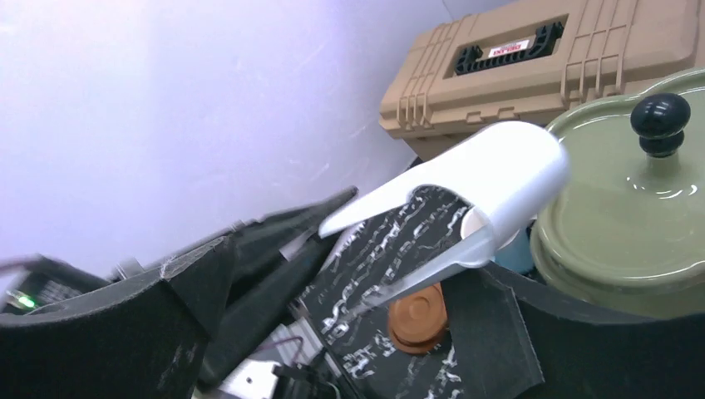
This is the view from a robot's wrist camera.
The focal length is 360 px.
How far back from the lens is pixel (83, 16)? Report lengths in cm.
52.2 cm from the camera.
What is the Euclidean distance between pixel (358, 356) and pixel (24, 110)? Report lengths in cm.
That's roughly 65.3 cm.
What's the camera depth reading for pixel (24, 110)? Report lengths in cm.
52.6 cm from the camera.
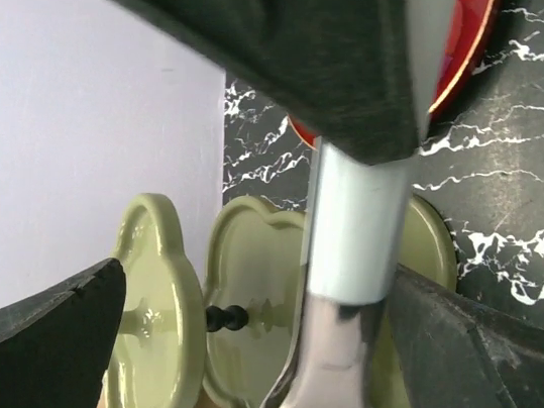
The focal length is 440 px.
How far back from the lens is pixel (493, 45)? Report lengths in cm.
38.8 cm from the camera.
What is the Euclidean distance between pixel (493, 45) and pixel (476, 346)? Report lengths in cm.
That's roughly 37.8 cm.
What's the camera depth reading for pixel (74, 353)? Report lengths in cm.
10.5 cm from the camera.
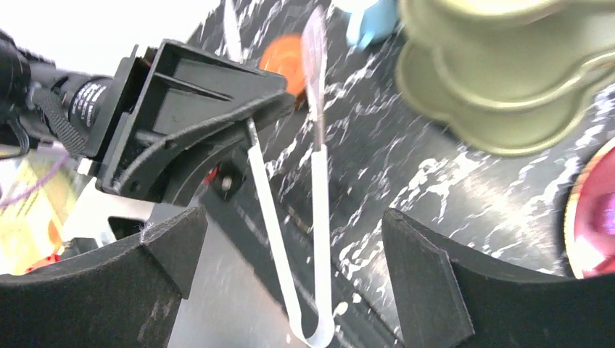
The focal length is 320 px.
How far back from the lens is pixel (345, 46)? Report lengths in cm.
54.0 cm from the camera.
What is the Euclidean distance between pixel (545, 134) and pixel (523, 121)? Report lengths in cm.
That's roughly 3.0 cm.
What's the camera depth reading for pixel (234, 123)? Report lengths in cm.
20.6 cm from the camera.
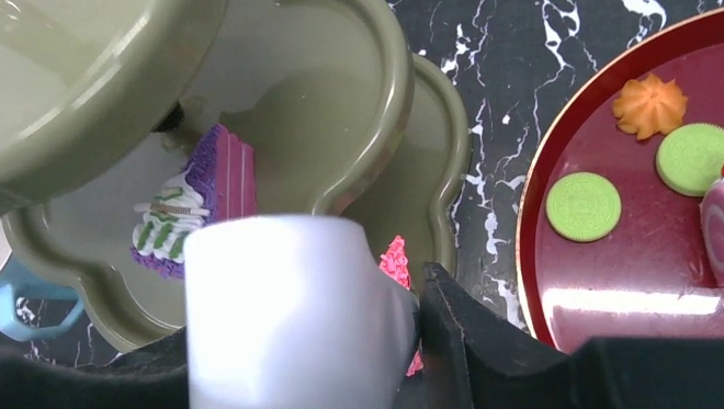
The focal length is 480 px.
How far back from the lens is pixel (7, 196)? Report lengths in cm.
12.2 cm from the camera.
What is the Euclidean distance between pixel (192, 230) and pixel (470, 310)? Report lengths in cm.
That's roughly 13.7 cm.
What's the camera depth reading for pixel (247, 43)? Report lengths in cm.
26.2 cm from the camera.
